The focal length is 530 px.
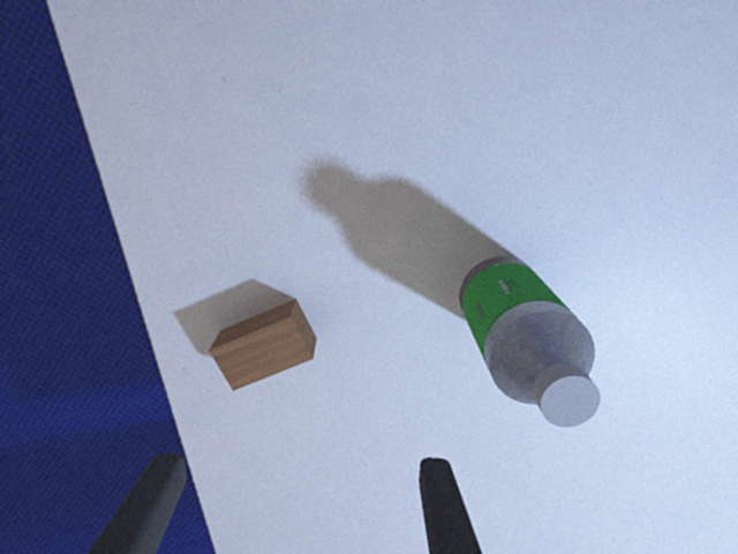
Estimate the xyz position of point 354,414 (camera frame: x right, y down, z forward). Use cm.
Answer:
(-1.2, 11.4, 43.5)

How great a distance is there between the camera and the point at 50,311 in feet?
3.96

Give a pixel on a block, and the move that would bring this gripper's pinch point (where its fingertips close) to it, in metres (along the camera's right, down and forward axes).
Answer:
[264,345], offset (-0.060, 0.006, 0.259)

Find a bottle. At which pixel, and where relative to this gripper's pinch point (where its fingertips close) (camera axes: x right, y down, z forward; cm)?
(531, 341), offset (10.3, -0.8, 17.1)

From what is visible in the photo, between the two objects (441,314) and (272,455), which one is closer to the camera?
(441,314)

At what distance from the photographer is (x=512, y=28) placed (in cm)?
33.8

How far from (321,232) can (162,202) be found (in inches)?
4.48

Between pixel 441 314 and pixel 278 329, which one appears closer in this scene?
pixel 278 329

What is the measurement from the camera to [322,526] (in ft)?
1.56

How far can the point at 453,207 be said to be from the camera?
37.7cm

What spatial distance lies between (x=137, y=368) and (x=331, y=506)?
0.95 meters

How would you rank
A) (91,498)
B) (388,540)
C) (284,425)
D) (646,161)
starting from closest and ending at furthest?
(646,161) < (284,425) < (388,540) < (91,498)

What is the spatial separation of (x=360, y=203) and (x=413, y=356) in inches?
5.07

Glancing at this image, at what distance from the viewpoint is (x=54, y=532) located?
4.675 ft

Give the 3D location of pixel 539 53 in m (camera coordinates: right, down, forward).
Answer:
(0.111, -0.145, 0.344)

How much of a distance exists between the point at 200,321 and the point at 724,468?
46.1 centimetres

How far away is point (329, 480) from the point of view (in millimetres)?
458

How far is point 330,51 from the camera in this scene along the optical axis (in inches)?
13.45

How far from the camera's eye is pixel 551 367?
271 mm
